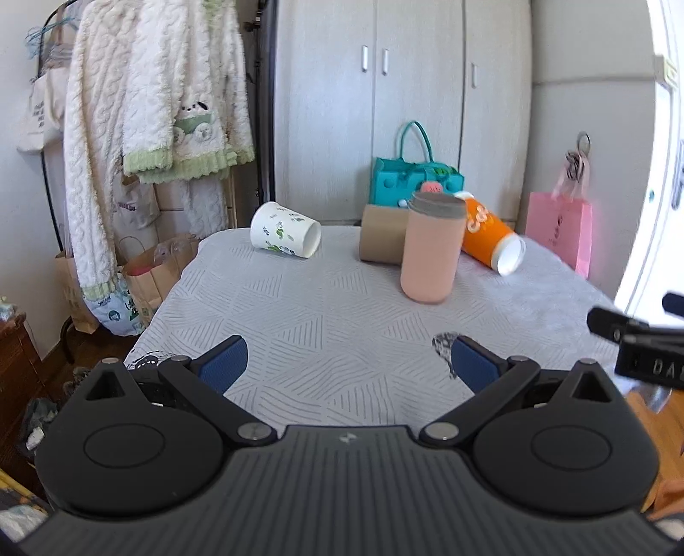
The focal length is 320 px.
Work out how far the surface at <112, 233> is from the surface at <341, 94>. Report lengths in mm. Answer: I'd say 871 mm.
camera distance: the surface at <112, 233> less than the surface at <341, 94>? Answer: Yes.
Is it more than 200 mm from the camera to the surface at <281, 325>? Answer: Yes.
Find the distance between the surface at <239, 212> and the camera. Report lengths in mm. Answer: The camera is 1256 mm from the surface at <239, 212>.
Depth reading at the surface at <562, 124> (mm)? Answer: 936 mm or so.
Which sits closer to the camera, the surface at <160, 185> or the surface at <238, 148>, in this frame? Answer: The surface at <238, 148> is closer.
